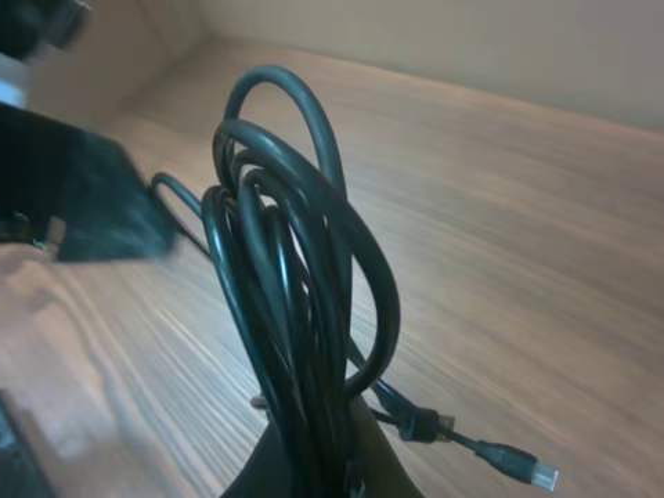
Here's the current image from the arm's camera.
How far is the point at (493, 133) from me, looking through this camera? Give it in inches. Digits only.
23.9
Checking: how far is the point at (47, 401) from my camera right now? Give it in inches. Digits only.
21.8
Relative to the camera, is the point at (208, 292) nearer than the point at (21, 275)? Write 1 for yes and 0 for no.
1
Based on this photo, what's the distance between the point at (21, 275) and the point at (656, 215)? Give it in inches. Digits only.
34.7
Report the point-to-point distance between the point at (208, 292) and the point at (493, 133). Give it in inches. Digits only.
17.1
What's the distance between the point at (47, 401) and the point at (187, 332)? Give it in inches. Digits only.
7.8
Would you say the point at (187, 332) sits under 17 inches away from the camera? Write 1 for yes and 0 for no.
0
